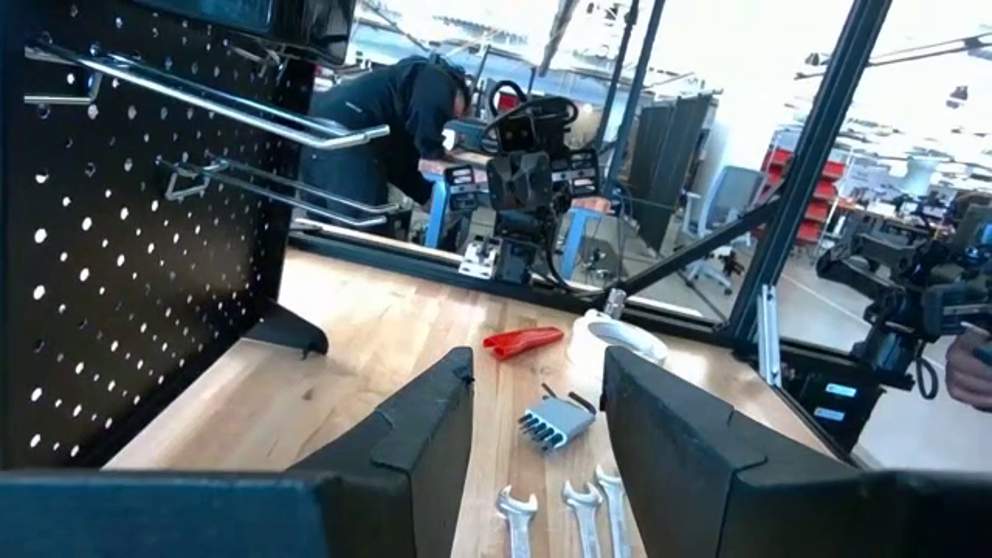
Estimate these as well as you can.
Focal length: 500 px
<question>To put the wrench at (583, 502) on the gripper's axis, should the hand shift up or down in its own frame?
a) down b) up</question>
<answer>a</answer>
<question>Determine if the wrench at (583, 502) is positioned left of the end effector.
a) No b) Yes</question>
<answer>a</answer>
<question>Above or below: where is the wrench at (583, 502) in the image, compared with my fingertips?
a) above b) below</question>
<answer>b</answer>
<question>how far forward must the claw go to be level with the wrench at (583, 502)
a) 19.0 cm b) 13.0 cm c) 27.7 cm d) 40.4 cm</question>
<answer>a</answer>
